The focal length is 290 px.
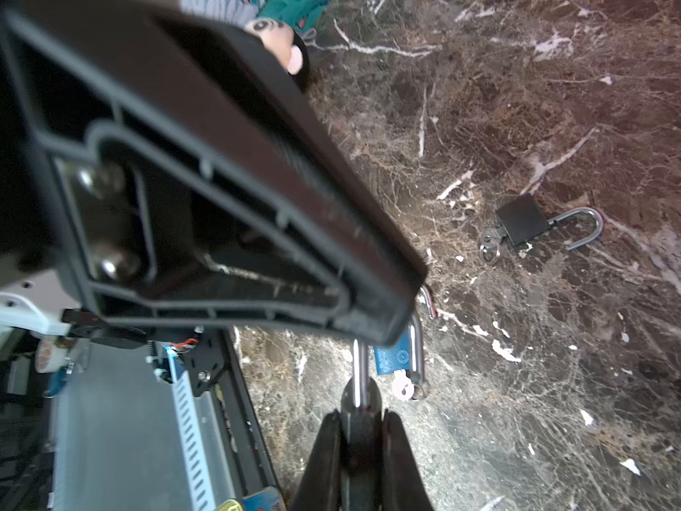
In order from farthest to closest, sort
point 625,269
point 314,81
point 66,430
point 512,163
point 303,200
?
point 66,430
point 314,81
point 512,163
point 625,269
point 303,200

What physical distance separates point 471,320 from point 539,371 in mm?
56

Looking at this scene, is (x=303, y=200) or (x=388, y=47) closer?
(x=303, y=200)

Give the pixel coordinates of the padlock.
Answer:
[359, 398]

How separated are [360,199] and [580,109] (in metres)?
0.27

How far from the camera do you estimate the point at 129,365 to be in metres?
0.53

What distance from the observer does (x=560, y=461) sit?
172 mm

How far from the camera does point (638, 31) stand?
220mm

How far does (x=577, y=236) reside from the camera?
20.4 cm

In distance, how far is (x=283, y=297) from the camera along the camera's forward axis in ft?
0.23

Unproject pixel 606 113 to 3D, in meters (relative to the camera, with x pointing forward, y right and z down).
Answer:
(0.216, 0.210, -0.104)

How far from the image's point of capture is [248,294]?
0.238 feet

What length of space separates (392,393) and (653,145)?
0.26 meters

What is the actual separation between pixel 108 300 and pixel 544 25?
384 mm

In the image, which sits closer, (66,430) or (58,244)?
(58,244)

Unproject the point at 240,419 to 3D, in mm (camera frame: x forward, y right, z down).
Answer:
(341, -117, 182)

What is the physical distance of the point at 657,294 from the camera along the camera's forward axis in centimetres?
17.0

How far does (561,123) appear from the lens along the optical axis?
0.765 ft
